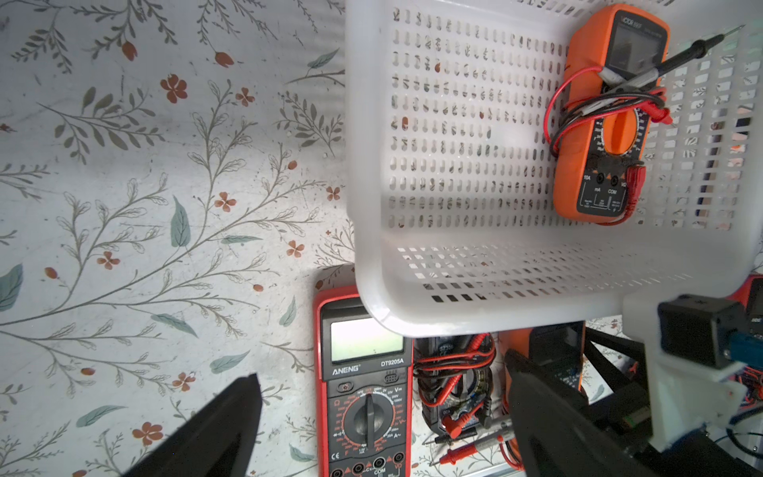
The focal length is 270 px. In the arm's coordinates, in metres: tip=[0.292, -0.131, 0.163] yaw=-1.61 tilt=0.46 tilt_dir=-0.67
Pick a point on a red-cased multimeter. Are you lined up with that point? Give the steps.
Red-cased multimeter: at (364, 356)
Spot straight below the gripper: (336, 286)
Error right in the image ≈ 0.020 m
Error up in the image ≈ -0.056 m
Image right, in the arm's axes = (cos(yaw), sin(yaw)) = (cos(-1.61), sin(-1.61)) = (-0.039, -0.999)
Image up, in the arm's axes = (-sin(yaw), cos(yaw)) = (0.999, -0.039)
Move = error right × image right + error up × image up = 0.020 × (-0.039, -0.999) + (-0.056) × (0.999, -0.039) = (-0.057, -0.018) m
New position = tip + move = (0.292, -0.131) + (-0.057, -0.018) = (0.235, -0.149) m
Distance to move = √((-0.057)² + (-0.018)²) = 0.060 m
Lined up (within 0.02 m)? 0.060 ≥ 0.02, so no
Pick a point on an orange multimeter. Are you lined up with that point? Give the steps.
Orange multimeter: at (624, 37)
Spot straight below the gripper: (336, 286)
Error right in the image ≈ 0.251 m
Error up in the image ≈ 0.199 m
Image right, in the arm's axes = (cos(yaw), sin(yaw)) = (cos(-1.61), sin(-1.61)) = (-0.039, -0.999)
Image up, in the arm's axes = (-sin(yaw), cos(yaw)) = (0.999, -0.039)
Move = error right × image right + error up × image up = 0.251 × (-0.039, -0.999) + 0.199 × (0.999, -0.039) = (0.189, -0.259) m
New position = tip + move = (0.292, -0.131) + (0.189, -0.259) = (0.481, -0.390) m
Distance to move = √(0.189² + (-0.259)²) = 0.321 m
Lined up (within 0.02 m)? 0.321 ≥ 0.02, so no
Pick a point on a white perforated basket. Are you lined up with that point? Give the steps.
White perforated basket: at (446, 72)
Spot straight below the gripper: (336, 286)
Error right in the image ≈ 0.105 m
Error up in the image ≈ 0.175 m
Image right, in the arm's axes = (cos(yaw), sin(yaw)) = (cos(-1.61), sin(-1.61)) = (-0.039, -0.999)
Image up, in the arm's axes = (-sin(yaw), cos(yaw)) = (0.999, -0.039)
Move = error right × image right + error up × image up = 0.105 × (-0.039, -0.999) + 0.175 × (0.999, -0.039) = (0.171, -0.112) m
New position = tip + move = (0.292, -0.131) + (0.171, -0.112) = (0.463, -0.243) m
Distance to move = √(0.171² + (-0.112)²) = 0.204 m
Lined up (within 0.02 m)? 0.204 ≥ 0.02, so no
